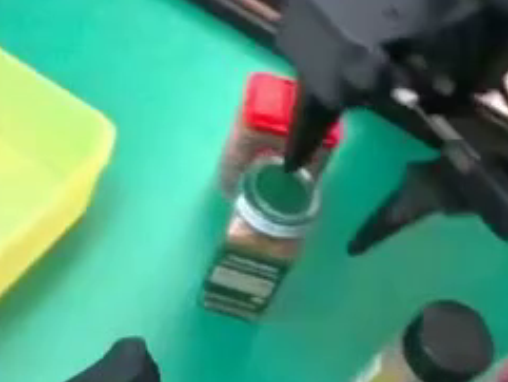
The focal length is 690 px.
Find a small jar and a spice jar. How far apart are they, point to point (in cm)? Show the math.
Small jar: at (437, 355), depth ~ 33.9 cm
Spice jar: at (279, 195), depth ~ 35.8 cm
Gap in the image plane ~ 11.3 cm
Depth gap = 35.8 - 33.9 = 1.9 cm
Straight-line distance = sqrt(gap in the image plane**2 + depth gap**2) = sqrt(11.3**2 + 1.9**2) = 11.5 cm
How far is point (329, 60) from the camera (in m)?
0.241
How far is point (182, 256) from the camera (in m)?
0.447
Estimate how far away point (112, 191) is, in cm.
45.8
